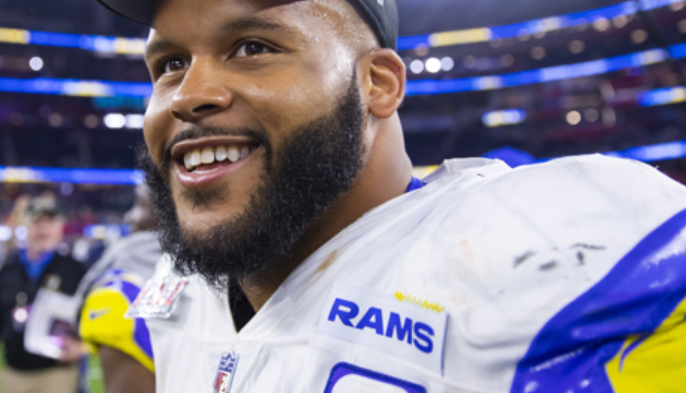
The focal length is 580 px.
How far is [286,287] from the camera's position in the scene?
42.0 inches

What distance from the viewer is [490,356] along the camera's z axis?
2.25 ft

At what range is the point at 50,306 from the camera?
13.9 feet

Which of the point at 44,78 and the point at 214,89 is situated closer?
the point at 214,89

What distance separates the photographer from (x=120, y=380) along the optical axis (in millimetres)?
2023

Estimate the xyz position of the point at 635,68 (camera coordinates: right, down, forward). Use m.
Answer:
(18.26, -8.10, 37.78)

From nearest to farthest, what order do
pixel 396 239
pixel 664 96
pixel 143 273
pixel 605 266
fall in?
pixel 605 266 → pixel 396 239 → pixel 143 273 → pixel 664 96

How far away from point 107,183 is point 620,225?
152ft

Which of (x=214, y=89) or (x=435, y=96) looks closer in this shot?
(x=214, y=89)

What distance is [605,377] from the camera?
0.65m

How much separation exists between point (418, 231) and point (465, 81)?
1637 inches

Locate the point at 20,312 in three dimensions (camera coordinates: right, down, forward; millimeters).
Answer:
(-2523, 909, 4359)

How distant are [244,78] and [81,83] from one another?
45753mm

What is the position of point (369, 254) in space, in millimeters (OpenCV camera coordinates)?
(40, 93, 953)

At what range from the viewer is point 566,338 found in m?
0.66

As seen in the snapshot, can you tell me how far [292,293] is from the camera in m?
1.04

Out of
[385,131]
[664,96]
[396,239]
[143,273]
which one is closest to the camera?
[396,239]

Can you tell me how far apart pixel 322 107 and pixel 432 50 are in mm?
41852

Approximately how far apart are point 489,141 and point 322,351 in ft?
129

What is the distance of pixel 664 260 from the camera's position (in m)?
0.70

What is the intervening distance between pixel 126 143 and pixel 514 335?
4484 centimetres

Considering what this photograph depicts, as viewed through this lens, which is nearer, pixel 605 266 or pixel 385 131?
pixel 605 266

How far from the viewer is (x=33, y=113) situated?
42456mm
